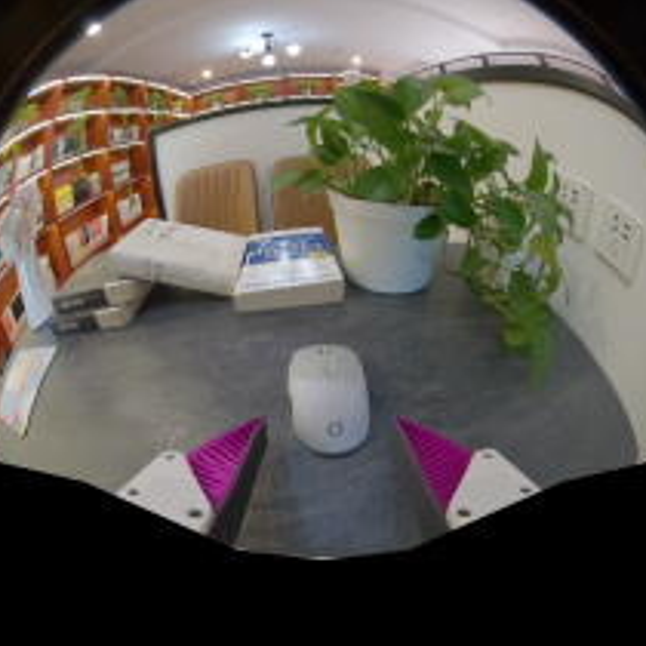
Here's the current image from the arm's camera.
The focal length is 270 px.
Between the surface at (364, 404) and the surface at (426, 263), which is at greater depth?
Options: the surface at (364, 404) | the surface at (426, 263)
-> the surface at (426, 263)
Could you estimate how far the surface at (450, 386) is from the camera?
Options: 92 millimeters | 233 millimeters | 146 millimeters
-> 233 millimeters
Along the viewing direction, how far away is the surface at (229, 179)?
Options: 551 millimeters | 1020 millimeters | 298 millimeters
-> 1020 millimeters
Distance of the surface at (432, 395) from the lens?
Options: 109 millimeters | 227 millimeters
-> 227 millimeters
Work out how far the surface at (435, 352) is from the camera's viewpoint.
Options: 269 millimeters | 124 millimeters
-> 269 millimeters
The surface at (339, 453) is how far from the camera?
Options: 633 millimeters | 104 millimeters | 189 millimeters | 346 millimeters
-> 189 millimeters
